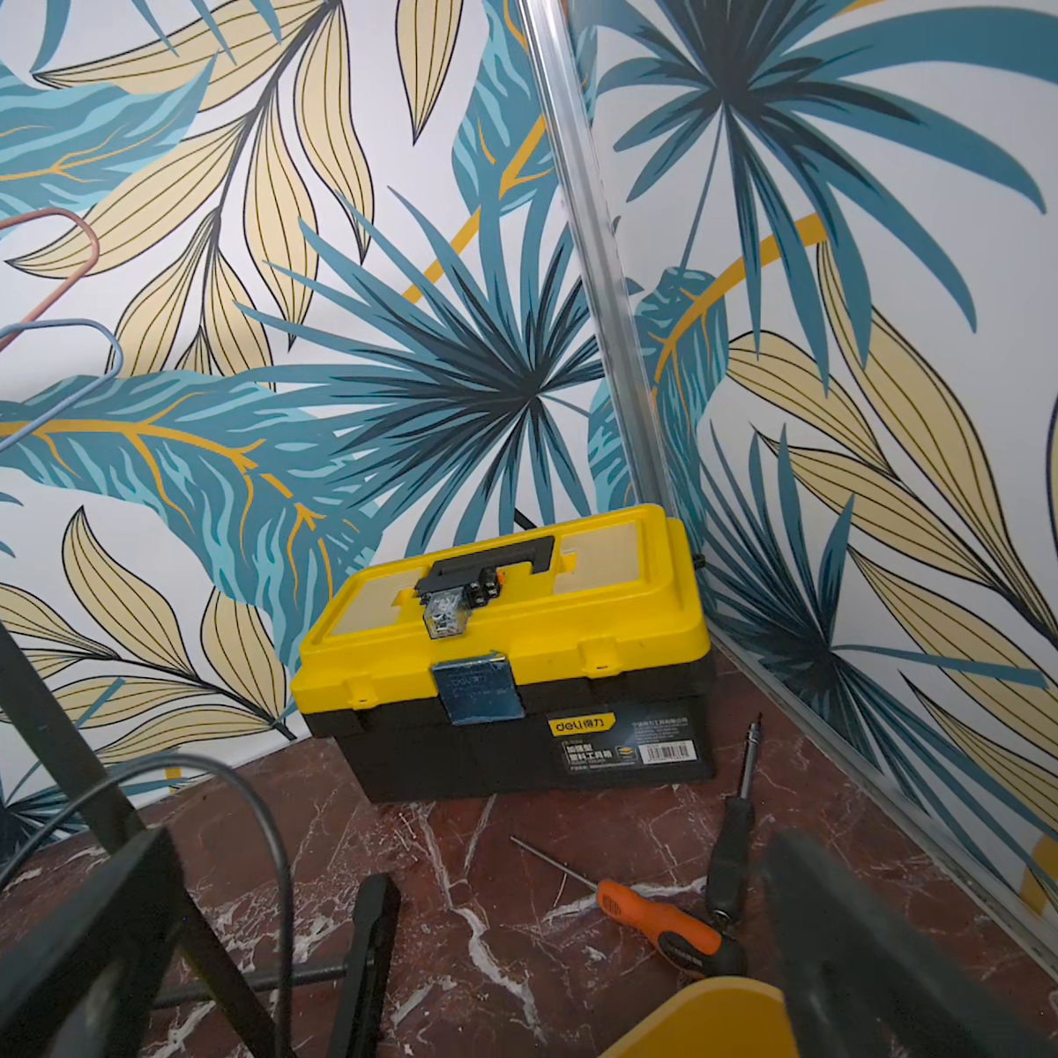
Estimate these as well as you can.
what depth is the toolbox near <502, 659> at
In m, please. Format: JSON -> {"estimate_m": 0.461}
